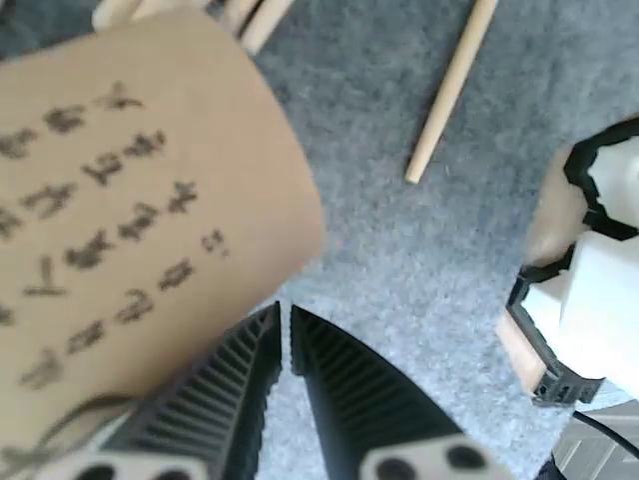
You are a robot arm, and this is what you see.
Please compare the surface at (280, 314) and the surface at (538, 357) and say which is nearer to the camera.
surface at (280, 314)
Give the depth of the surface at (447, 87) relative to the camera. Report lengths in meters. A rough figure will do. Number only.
0.13
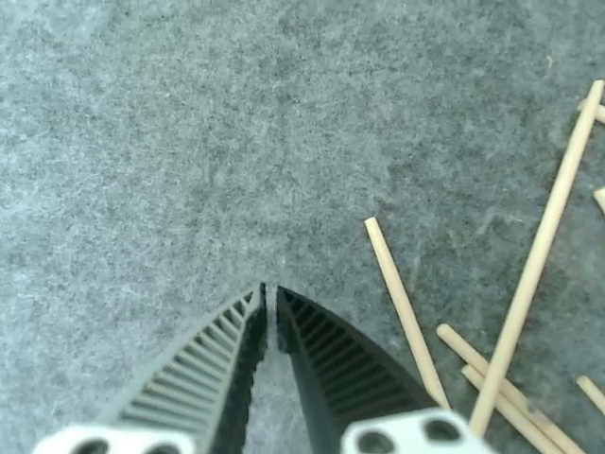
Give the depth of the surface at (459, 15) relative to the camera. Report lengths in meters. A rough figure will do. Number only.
0.17
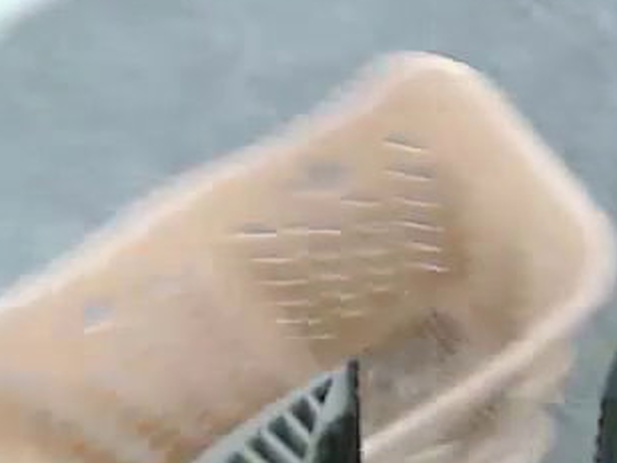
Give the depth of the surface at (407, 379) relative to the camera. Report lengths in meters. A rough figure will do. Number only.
0.33
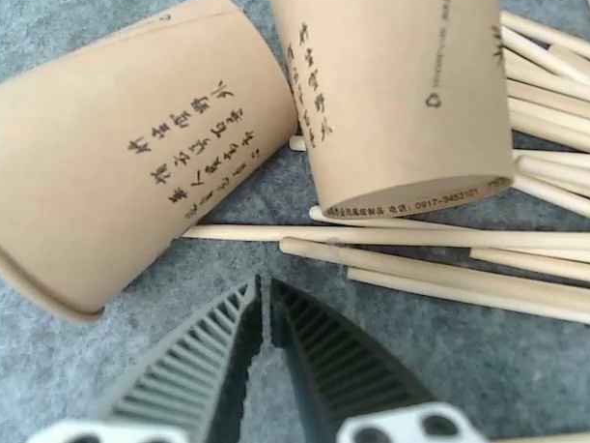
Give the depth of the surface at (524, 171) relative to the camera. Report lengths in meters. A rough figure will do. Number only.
0.16
